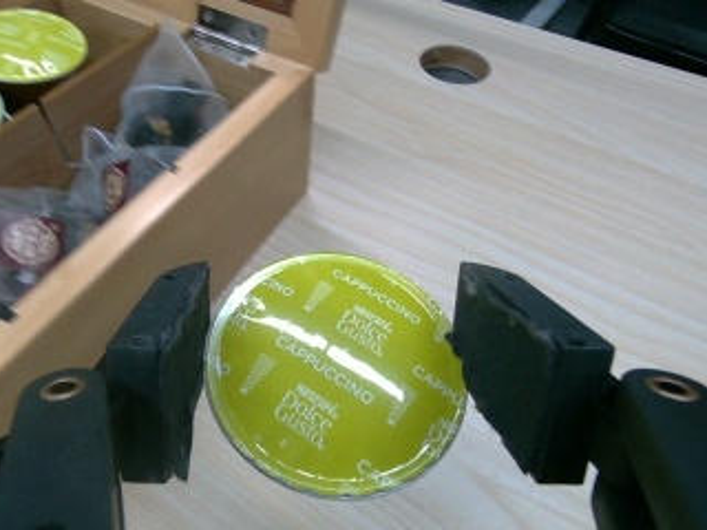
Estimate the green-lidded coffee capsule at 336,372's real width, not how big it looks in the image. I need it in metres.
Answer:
0.044
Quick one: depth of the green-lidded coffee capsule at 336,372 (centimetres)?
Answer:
8.3
